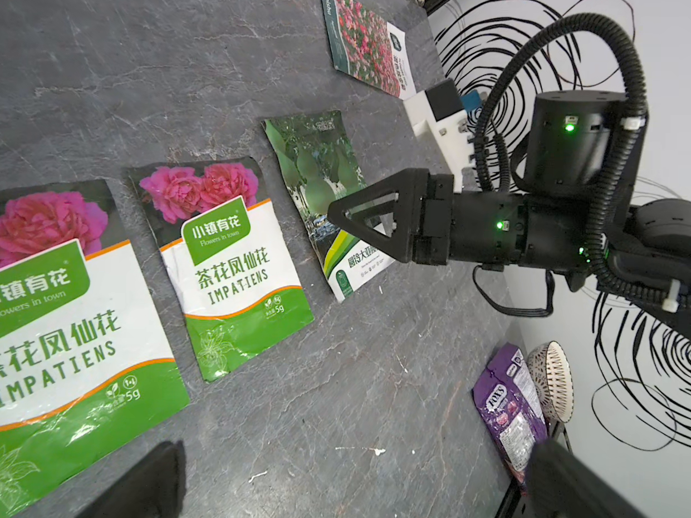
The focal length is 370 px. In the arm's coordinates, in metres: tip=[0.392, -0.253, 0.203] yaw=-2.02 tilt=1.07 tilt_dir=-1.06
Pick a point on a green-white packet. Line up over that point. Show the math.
Green-white packet: at (207, 206)
Spot straight below the gripper: (119, 410)
Offset right in the image ≈ 0.036 m
Offset up in the image ≈ 0.133 m
Image right, in the arm's axes = (cos(yaw), sin(yaw)) = (cos(-2.02), sin(-2.02)) = (-0.434, -0.901)
Image up, in the arm's axes = (-sin(yaw), cos(yaw)) = (0.901, -0.434)
Move = offset right · image right + offset up · image up = 0.036 · (-0.434, -0.901) + 0.133 · (0.901, -0.434) = (0.104, -0.090) m
Goal = tip + move = (0.392, -0.253) + (0.104, -0.090) = (0.496, -0.343) m
Distance to move = √(0.104² + (-0.090)²) = 0.138 m
Lined up already (within 0.02 m)? 0.138 ≥ 0.02, so no
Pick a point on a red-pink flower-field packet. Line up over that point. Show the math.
Red-pink flower-field packet: at (14, 303)
Spot straight below the gripper: (119, 410)
Offset right in the image ≈ -0.059 m
Offset up in the image ≈ 0.051 m
Image right, in the arm's axes = (cos(yaw), sin(yaw)) = (cos(-2.02), sin(-2.02)) = (-0.434, -0.901)
Image up, in the arm's axes = (-sin(yaw), cos(yaw)) = (0.901, -0.434)
Move = offset right · image right + offset up · image up = -0.059 · (-0.434, -0.901) + 0.051 · (0.901, -0.434) = (0.072, 0.031) m
Goal = tip + move = (0.392, -0.253) + (0.072, 0.031) = (0.464, -0.222) m
Distance to move = √(0.072² + 0.031²) = 0.078 m
Lined up already (within 0.02 m)? 0.078 ≥ 0.02, so no
